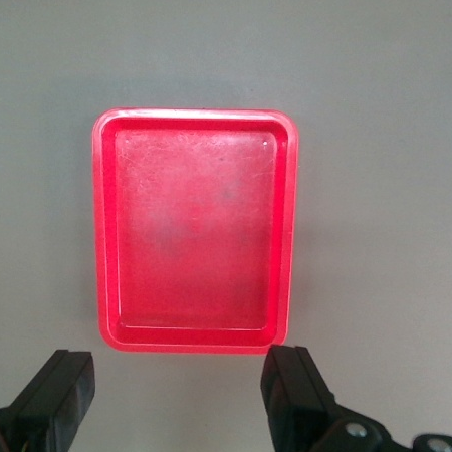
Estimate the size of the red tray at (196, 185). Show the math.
Physical size ≈ 33.1 cm
Opposite edges: (191, 352), (195, 111)
Apparent size = √((195 - 191)² + (352 - 111)²) = 241 px
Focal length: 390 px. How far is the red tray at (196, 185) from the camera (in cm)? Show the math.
Depth = focal length × physical size / apparent size = 390 × 33.1 / 241 = 53.6 cm
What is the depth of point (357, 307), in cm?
56.6
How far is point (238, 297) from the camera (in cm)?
56.5
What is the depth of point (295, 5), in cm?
49.2
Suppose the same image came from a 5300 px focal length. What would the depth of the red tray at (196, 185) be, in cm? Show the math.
Depth = focal length × physical size / apparent size = 5300 × 33.1 / 241 = 727.9 cm
